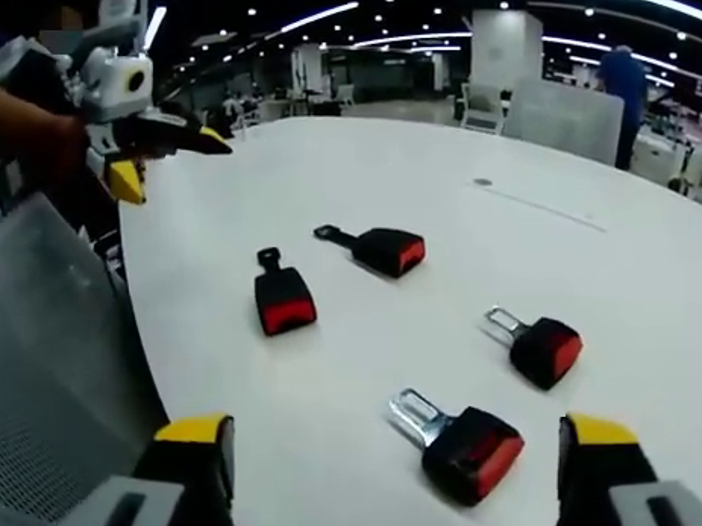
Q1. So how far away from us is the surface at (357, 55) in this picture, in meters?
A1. 5.603 m

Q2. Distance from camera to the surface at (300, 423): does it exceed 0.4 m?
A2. nope

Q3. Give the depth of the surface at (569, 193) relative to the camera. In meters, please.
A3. 0.523 m

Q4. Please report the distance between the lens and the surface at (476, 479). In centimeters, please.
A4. 12.6 cm

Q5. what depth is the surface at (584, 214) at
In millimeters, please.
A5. 440 mm

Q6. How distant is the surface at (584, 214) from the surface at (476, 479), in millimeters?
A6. 501 mm

